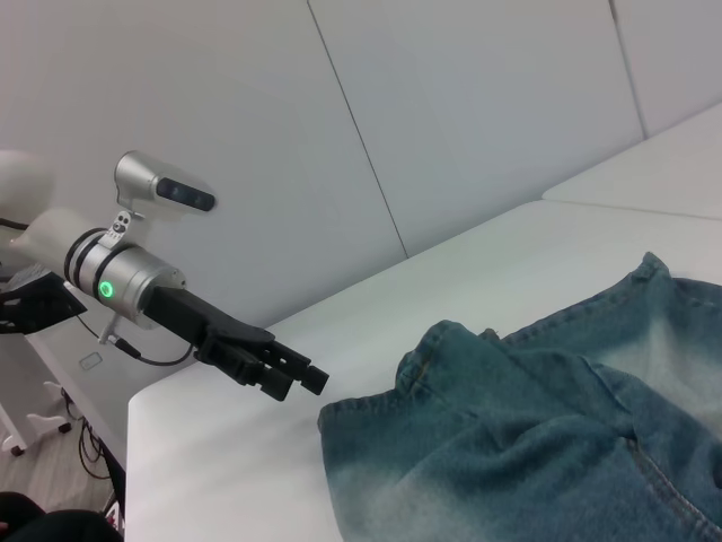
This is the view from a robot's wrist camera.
- Roughly how far is point [344, 524] from point [610, 320] in the actual scene (m)? A rough figure will do. Answer in JSON.
- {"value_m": 0.26}
- Find the depth of point [123, 102]. Give it in m. A rough figure will do. Answer in JSON.
- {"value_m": 0.78}
- distance camera point [196, 497]
Give it in m. A rough figure will do. Answer in JSON.
- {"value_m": 0.55}
- In this picture, how far from the camera is point [344, 524] (m)? A rough figure will do. Answer in JSON.
- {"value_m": 0.44}
